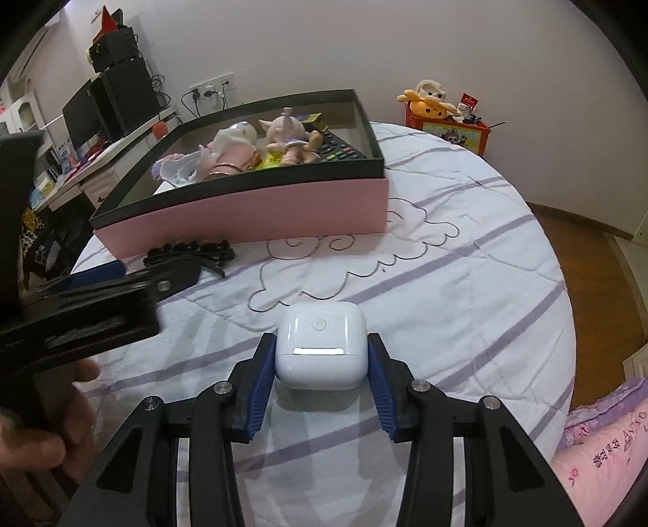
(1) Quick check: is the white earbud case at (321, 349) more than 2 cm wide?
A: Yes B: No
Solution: A: Yes
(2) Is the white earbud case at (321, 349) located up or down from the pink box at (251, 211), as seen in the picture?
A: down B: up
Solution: A: down
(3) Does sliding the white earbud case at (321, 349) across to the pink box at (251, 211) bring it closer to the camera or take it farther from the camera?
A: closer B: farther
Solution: B: farther
